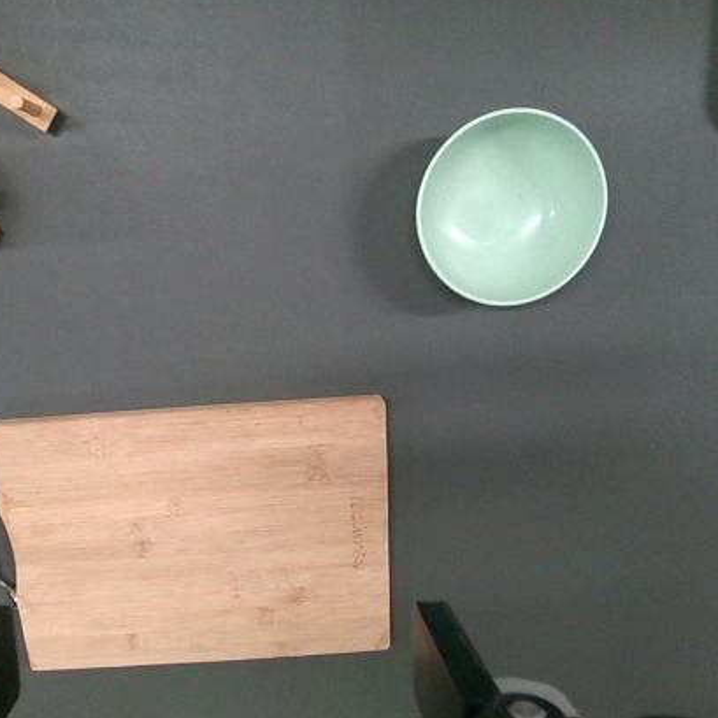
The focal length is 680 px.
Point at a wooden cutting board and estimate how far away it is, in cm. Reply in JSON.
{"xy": [202, 532], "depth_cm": 58.3}
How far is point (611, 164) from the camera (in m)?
0.52
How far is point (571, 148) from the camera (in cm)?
48.1
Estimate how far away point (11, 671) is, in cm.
14.7
